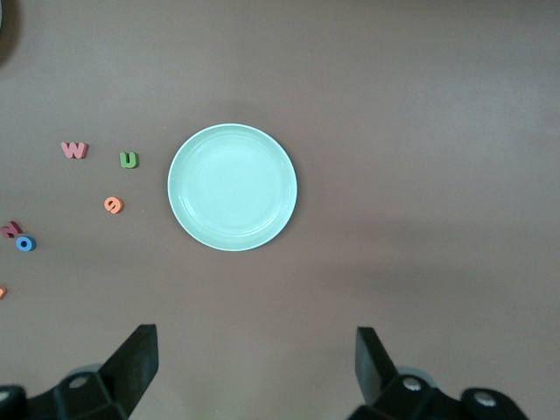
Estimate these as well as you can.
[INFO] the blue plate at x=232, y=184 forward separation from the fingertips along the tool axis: 38.7 cm.
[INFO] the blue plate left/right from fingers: Left 6.5 cm.
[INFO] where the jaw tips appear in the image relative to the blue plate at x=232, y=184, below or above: Below.
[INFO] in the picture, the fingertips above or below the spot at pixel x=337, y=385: Above.
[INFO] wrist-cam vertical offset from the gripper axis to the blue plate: Up 5.9 cm.
